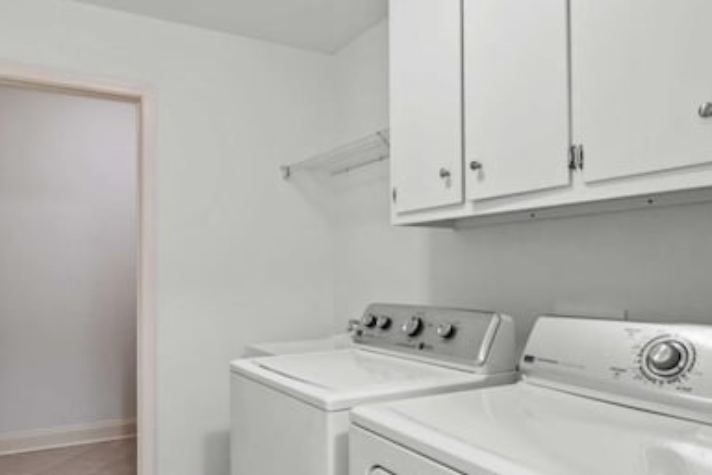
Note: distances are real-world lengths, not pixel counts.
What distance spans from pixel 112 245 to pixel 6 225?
0.66 metres

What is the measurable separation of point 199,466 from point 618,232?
7.00 feet

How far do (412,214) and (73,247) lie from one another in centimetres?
271

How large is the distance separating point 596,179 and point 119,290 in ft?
10.9

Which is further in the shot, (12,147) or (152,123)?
(12,147)

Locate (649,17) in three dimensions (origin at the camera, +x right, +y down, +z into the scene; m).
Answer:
(0.60, -0.45, 1.19)

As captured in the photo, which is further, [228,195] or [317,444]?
[228,195]

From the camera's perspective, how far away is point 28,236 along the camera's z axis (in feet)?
11.2

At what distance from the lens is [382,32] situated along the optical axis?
8.78 ft

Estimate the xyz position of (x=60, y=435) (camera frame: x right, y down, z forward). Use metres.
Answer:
(-1.96, 1.31, 3.38)

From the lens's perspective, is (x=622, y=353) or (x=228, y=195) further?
(x=228, y=195)

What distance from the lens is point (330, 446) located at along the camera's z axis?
4.00 ft

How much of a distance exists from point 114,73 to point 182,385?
1.51 meters

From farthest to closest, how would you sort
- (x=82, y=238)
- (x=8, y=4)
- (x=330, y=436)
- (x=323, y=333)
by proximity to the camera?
(x=82, y=238)
(x=323, y=333)
(x=8, y=4)
(x=330, y=436)

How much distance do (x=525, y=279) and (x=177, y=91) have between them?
184 cm

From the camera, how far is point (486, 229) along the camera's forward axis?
2.06 metres

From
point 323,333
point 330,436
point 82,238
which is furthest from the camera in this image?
point 82,238

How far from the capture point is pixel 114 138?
3.70 meters

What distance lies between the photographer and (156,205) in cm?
253

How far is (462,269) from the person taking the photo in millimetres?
2162

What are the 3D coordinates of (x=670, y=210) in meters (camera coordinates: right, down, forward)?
(0.83, -0.07, 1.50)

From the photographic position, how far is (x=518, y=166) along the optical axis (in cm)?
149

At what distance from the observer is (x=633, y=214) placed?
1.60 meters
